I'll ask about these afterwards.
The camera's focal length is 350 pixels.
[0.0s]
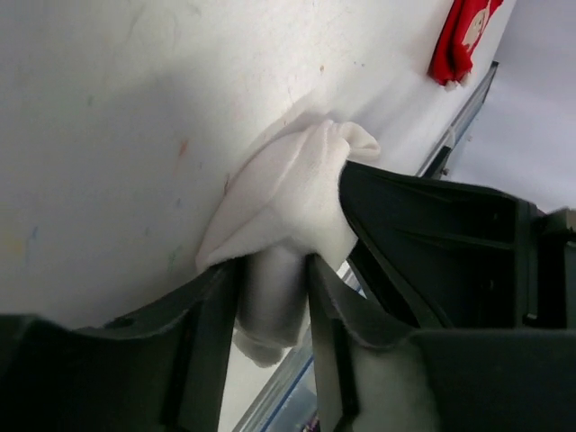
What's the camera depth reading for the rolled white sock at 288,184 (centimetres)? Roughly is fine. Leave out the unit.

13

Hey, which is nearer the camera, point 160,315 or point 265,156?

point 160,315

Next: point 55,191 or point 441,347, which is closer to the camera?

point 441,347

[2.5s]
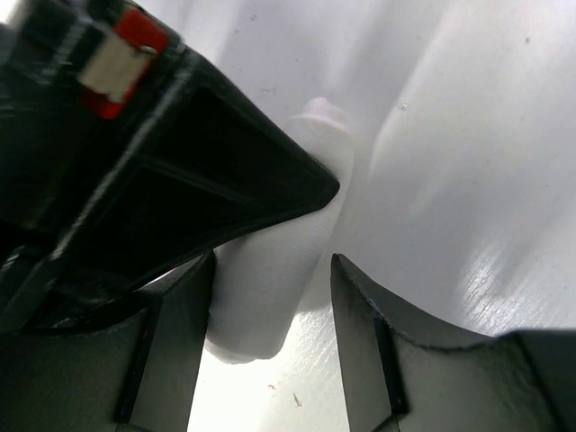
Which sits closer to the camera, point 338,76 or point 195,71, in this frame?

point 195,71

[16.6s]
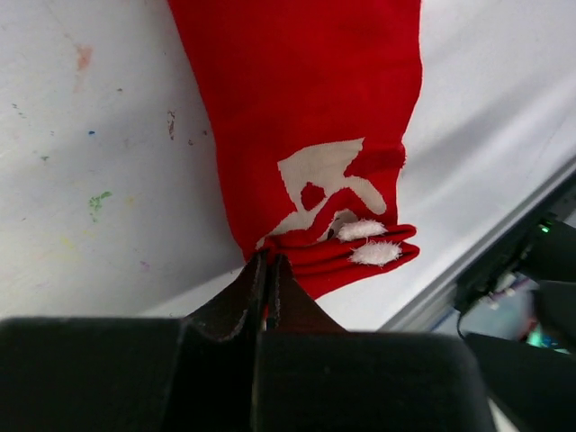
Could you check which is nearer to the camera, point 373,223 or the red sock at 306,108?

red sock at 306,108

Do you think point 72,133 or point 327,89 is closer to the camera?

point 72,133

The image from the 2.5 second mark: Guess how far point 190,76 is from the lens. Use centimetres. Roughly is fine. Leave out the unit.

7

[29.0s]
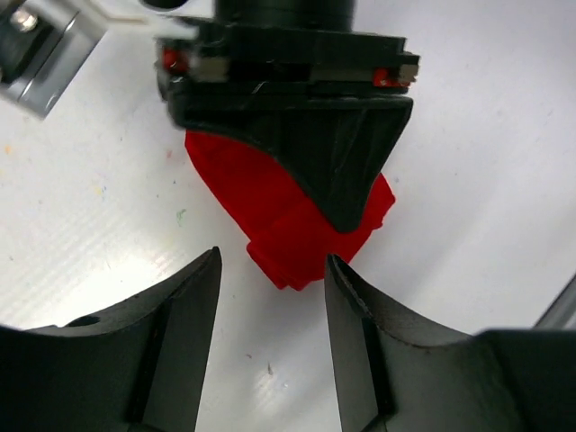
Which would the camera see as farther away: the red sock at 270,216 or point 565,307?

point 565,307

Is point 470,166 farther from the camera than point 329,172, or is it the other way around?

point 470,166

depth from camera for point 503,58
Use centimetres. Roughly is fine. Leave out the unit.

27

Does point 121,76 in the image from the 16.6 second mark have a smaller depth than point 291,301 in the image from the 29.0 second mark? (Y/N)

Y

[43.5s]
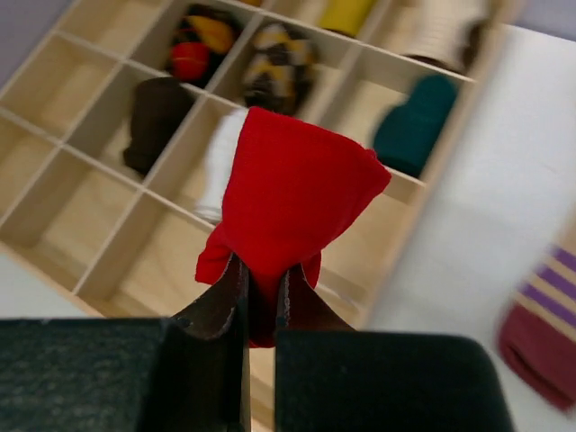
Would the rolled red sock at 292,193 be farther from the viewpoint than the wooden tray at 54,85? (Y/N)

N

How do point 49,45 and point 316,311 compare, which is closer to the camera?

point 316,311

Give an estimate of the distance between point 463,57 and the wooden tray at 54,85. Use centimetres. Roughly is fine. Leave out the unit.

46

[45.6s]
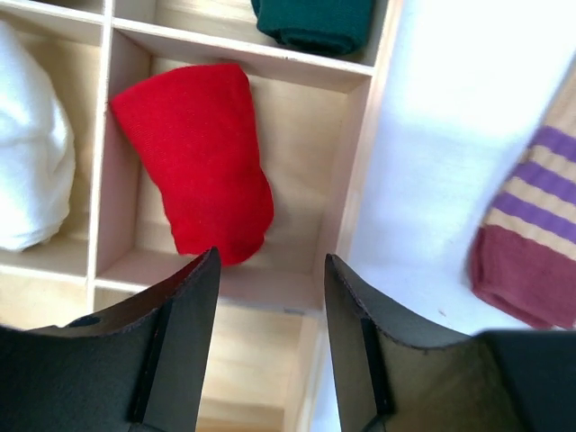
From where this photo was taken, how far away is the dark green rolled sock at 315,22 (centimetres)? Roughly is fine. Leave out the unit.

14

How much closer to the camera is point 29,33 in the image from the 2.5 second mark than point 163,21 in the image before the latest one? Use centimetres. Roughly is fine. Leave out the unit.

33

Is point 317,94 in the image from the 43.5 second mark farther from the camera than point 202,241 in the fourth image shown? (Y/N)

Y

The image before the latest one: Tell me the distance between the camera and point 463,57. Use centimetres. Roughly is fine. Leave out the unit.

33

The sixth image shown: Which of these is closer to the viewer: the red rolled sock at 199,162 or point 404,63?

red rolled sock at 199,162

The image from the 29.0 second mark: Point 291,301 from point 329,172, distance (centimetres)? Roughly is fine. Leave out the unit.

9

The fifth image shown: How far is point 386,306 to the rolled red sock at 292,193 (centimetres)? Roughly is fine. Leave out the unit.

22

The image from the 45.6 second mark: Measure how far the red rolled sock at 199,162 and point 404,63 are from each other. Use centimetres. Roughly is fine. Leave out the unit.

12

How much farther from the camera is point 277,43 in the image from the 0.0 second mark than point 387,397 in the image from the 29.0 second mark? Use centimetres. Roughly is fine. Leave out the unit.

5

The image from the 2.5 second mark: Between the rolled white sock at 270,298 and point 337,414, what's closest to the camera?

rolled white sock at 270,298

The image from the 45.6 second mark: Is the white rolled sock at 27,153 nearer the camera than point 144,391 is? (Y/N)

N

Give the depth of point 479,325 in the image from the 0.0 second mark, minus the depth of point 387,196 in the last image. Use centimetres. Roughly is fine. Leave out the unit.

-7

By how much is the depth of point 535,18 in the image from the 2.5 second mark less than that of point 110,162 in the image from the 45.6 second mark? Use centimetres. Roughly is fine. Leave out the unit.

4

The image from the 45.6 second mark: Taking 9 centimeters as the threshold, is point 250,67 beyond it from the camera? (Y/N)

Y

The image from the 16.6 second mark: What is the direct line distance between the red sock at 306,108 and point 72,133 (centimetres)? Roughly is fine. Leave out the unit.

7

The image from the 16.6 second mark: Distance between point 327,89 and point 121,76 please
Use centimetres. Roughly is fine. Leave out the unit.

6

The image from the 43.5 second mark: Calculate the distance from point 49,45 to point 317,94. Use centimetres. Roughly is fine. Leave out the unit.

31

